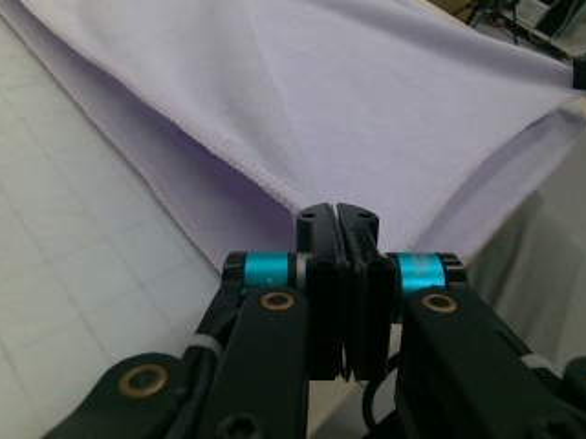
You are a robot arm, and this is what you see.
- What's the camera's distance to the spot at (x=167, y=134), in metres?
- 0.180 metres
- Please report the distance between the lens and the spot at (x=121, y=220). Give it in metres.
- 0.147 metres
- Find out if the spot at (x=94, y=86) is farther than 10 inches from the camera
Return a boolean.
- false
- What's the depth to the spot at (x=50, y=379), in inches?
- 4.2 inches
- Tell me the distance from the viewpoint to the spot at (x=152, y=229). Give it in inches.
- 5.8 inches
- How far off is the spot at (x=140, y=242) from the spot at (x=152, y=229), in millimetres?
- 7 millimetres
